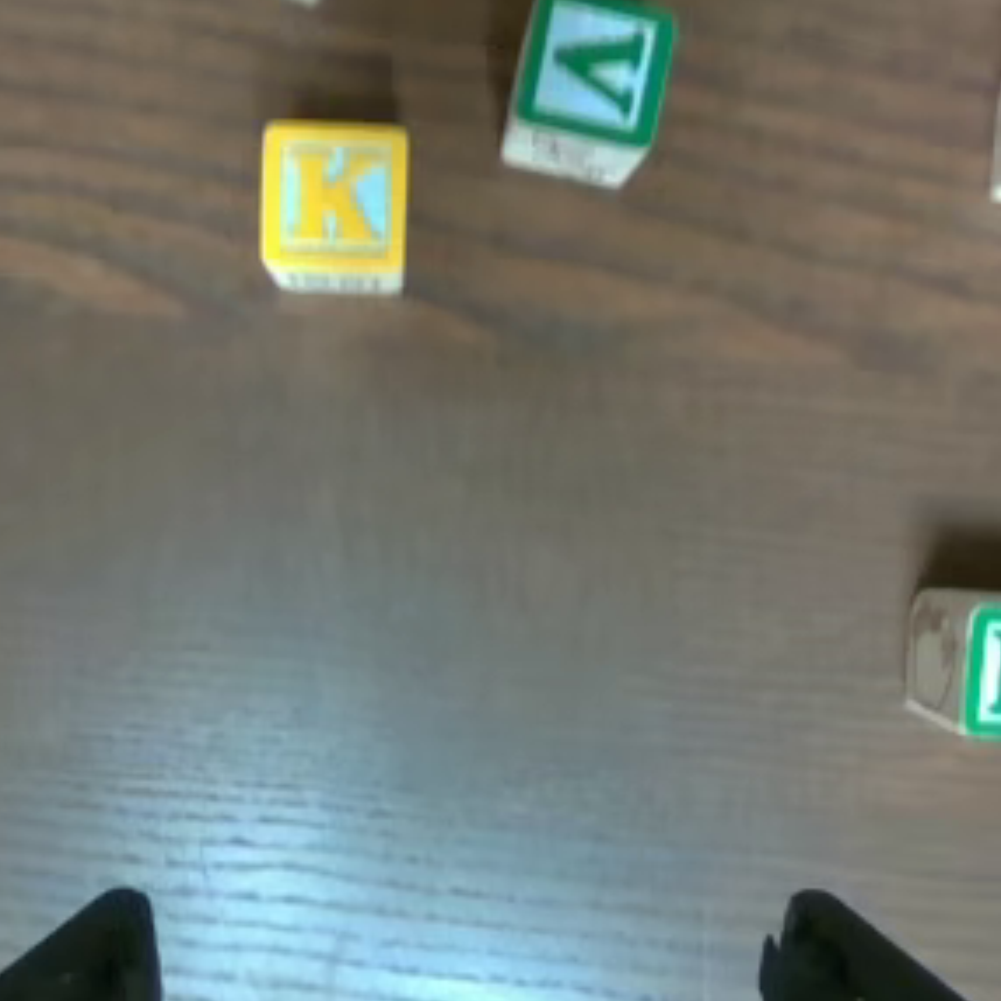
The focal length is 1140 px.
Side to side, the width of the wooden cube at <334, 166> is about 2.9 centimeters.
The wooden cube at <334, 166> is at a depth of 23.8 centimeters.
